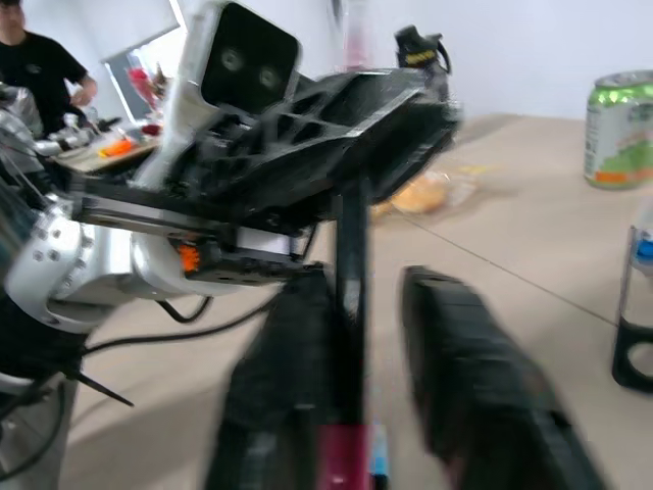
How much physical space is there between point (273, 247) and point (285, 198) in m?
0.030

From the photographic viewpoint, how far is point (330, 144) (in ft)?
0.281

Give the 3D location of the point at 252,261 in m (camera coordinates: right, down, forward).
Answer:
(-0.022, 0.006, 0.123)

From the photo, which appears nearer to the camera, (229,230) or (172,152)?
(229,230)

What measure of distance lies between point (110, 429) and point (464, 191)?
0.404m

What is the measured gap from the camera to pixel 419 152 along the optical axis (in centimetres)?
8.6

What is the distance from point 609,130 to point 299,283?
422mm

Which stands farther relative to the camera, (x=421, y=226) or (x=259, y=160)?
(x=421, y=226)

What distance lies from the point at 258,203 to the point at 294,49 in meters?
0.088

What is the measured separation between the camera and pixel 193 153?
0.465 feet

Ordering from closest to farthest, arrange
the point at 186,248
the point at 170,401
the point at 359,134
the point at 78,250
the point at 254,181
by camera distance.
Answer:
the point at 359,134 → the point at 254,181 → the point at 186,248 → the point at 78,250 → the point at 170,401

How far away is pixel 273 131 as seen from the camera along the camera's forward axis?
0.340 ft

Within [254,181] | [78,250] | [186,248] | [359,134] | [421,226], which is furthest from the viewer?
[421,226]

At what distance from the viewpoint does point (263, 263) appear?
4.96 inches

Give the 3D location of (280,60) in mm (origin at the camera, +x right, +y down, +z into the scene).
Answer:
(-18, -74, 162)

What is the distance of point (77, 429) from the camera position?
31.4 centimetres

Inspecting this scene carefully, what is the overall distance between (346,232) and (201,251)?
2.26 inches

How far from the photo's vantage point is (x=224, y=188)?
0.378 ft

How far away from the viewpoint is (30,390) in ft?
0.750

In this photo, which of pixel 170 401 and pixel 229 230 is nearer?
pixel 229 230

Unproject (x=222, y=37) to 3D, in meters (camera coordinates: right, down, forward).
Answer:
(-0.037, -0.076, 0.148)

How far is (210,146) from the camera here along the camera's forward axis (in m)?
0.134

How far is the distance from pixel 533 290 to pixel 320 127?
10.94 inches
